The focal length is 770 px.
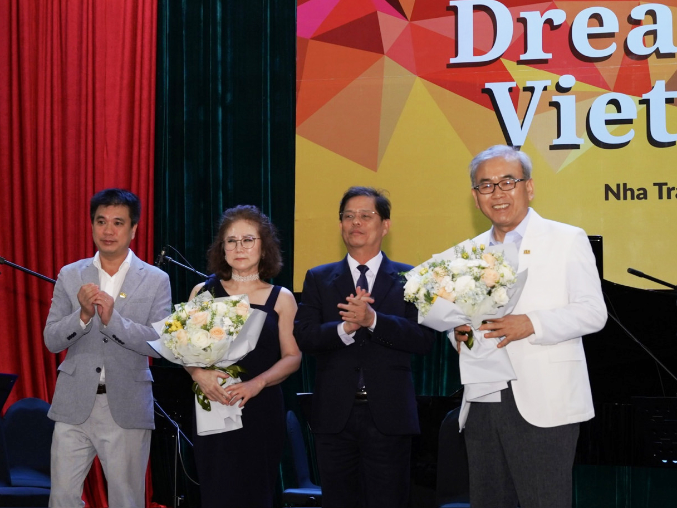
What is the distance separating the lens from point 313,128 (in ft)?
19.2

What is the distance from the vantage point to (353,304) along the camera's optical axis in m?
2.93

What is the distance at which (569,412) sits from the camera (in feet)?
8.32

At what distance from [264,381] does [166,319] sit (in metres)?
0.47

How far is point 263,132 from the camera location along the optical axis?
6.04m

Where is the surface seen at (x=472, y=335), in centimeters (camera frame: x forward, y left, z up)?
(268, -47, -28)

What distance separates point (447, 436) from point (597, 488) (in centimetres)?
239

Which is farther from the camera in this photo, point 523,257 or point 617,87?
point 617,87

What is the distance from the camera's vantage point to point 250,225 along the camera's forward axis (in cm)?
341

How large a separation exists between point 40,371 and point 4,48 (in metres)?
2.59

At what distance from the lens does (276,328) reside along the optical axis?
3.33m

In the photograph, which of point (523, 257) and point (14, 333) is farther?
point (14, 333)

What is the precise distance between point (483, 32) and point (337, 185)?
1.53 m

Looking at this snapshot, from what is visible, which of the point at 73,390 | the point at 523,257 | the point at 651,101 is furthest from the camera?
the point at 651,101

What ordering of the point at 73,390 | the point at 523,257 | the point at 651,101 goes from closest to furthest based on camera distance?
the point at 523,257, the point at 73,390, the point at 651,101

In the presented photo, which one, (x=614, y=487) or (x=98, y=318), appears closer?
(x=98, y=318)

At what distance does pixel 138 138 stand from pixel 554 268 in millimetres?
4312

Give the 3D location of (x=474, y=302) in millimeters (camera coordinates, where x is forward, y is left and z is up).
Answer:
(2513, -441, -156)

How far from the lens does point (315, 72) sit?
19.2 feet

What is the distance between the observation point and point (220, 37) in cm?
611

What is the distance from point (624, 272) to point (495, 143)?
1259 millimetres

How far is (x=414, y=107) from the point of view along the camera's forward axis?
5.69 m

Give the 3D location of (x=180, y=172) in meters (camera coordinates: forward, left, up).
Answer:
(6.16, 1.26, 0.65)
